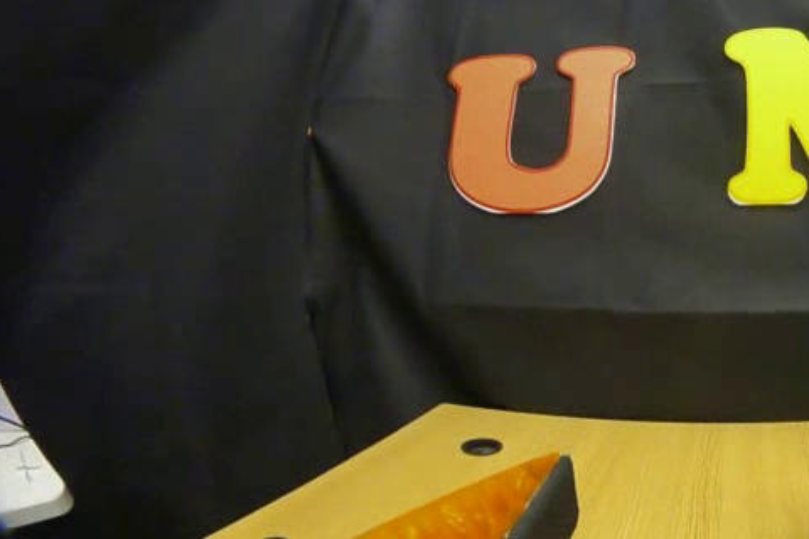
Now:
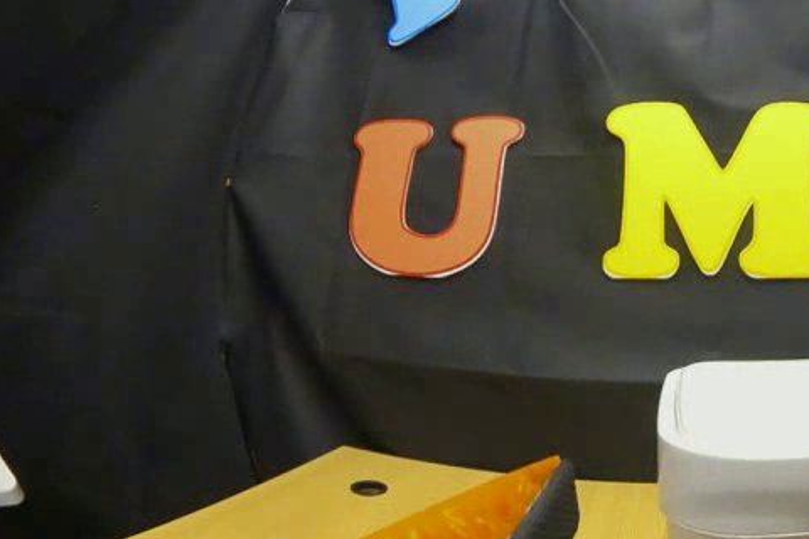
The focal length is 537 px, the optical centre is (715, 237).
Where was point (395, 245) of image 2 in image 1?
[501, 182]
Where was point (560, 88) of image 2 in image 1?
[670, 17]
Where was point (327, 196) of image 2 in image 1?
[421, 137]
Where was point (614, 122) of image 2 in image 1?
[732, 47]
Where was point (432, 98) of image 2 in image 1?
[532, 33]
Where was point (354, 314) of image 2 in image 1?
[457, 258]
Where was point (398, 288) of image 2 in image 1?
[506, 228]
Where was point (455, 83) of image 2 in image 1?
[556, 17]
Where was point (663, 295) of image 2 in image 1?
[790, 222]
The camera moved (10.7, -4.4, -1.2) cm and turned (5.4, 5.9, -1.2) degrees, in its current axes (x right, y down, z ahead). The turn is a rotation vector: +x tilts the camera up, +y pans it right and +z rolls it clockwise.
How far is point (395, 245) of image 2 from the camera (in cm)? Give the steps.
In image 1: (501, 182)
Lens distortion: too large to triangulate
Depth ≈ 72.6 cm
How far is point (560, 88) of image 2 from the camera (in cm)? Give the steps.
In image 1: (670, 17)
Lens distortion: too large to triangulate
Depth ≈ 81.0 cm
